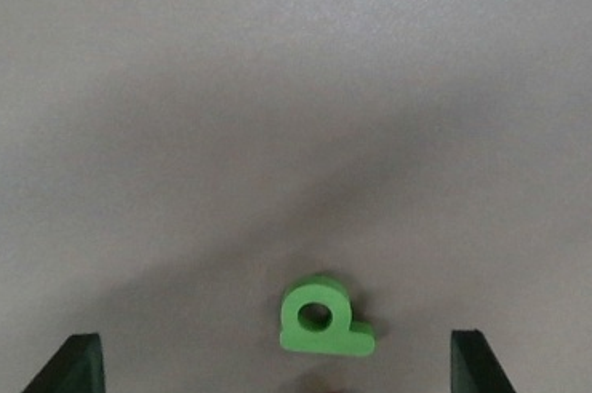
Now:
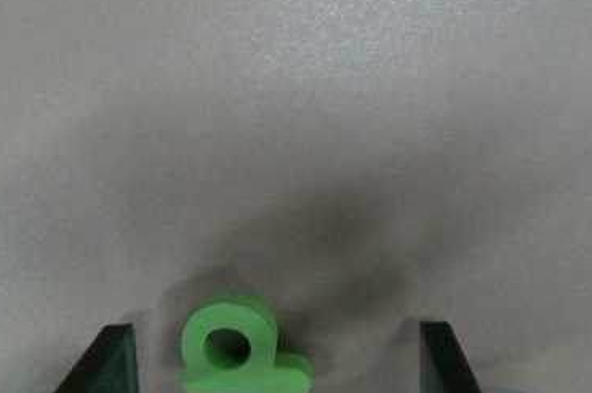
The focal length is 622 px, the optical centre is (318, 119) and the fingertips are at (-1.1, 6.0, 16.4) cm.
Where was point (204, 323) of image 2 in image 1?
[299, 297]
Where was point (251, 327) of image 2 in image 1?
[333, 301]
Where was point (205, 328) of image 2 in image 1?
[300, 301]
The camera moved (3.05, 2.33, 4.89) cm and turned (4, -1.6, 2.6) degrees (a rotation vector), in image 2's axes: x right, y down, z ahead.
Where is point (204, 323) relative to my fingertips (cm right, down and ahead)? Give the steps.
Same point in image 1: (299, 297)
Lens distortion: small
Without the rotation = (299, 297) rotated by (-4, 1.6, -2.6) degrees = (325, 345)
Disparity in x = 325 - 204 = 121 px
Pixels from centre = 325 - 318 = 7 px
Depth = (focal length · move right - pixels from centre · move ahead) / disparity = (622 · 3.05 - 7 · 4.89) / 121 = (1897.1 - 34.23) / 121 = 1862.87 / 121 = 15.4 cm
Right of the camera = (x - centre x) · depth / focal length = (204 - 318) · 15.4 / 622 = -2.8 cm
Down from the camera = (y - centre y) · depth / focal length = (323 - 119) · 15.4 / 622 = 5.1 cm
Offset = (right, down, depth) - fingertips = (-2.8, 5.1, 15.4) - (-1.1, 6.0, 16.4) = (-1.7, -0.9, -1.0) cm
Between the fingers? yes
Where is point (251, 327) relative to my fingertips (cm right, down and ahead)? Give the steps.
Same point in image 1: (333, 301)
Lens distortion: small
Without the rotation = (333, 301) rotated by (-4, 1.6, -2.6) degrees = (360, 348)
Disparity in x = 360 - 251 = 109 px
Pixels from centre = 360 - 318 = 42 px
Depth = (focal length · move right - pixels from centre · move ahead) / disparity = (622 · 3.05 - 42 · 4.89) / 109 = (1897.1 - 205.38) / 109 = 1691.72 / 109 = 15.5 cm
Right of the camera = (x - centre x) · depth / focal length = (251 - 318) · 15.5 / 622 = -1.7 cm
Down from the camera = (y - centre y) · depth / focal length = (327 - 119) · 15.5 / 622 = 5.2 cm
Offset = (right, down, depth) - fingertips = (-1.7, 5.2, 15.5) - (-1.1, 6.0, 16.4) = (-0.6, -0.8, -0.9) cm
Between the fingers? yes
